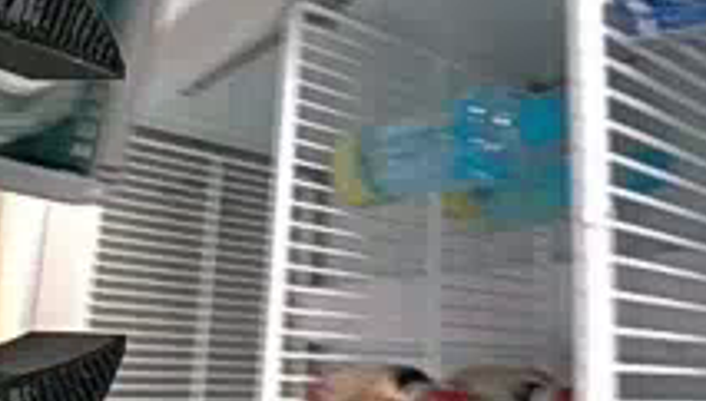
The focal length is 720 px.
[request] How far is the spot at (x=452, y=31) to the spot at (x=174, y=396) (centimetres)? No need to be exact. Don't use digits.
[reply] sixty-five centimetres
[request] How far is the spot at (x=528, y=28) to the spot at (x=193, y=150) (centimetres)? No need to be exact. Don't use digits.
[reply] fifty-nine centimetres
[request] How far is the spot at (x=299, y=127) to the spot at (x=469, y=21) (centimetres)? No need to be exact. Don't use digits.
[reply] eighteen centimetres
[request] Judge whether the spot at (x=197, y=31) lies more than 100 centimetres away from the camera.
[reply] nope
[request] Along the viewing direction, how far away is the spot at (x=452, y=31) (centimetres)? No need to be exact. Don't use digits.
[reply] sixty-six centimetres
